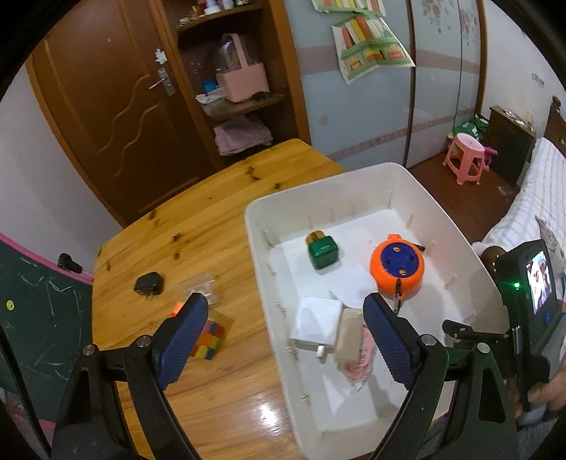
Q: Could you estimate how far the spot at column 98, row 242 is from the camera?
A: That's 97.5 centimeters.
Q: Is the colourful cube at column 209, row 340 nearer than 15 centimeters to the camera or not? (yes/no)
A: No.
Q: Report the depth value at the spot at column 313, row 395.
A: Somewhere near 20.6 centimeters.
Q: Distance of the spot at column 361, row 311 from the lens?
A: About 21.0 centimeters.
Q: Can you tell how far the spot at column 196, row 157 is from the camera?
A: Roughly 132.3 centimeters.
